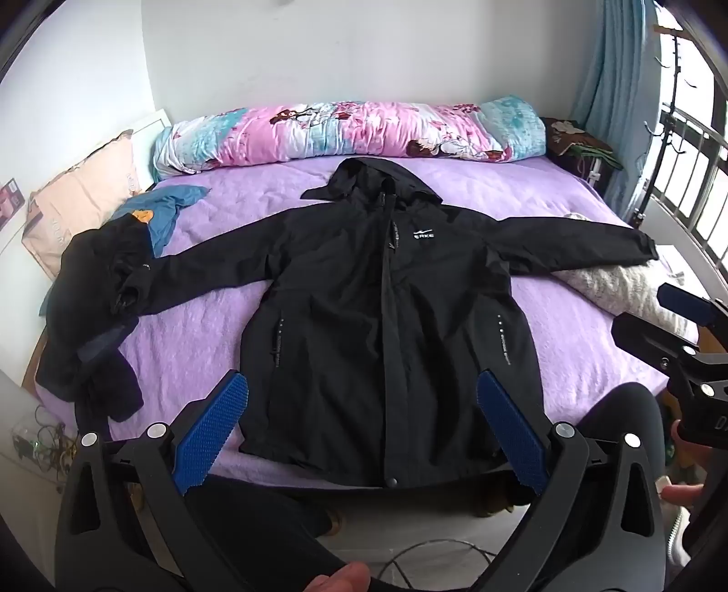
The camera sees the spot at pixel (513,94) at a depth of 44.2 in.
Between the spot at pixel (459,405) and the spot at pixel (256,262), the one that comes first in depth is the spot at pixel (459,405).
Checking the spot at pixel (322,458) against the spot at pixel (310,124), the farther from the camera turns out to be the spot at pixel (310,124).
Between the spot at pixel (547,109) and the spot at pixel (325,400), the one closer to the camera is the spot at pixel (325,400).
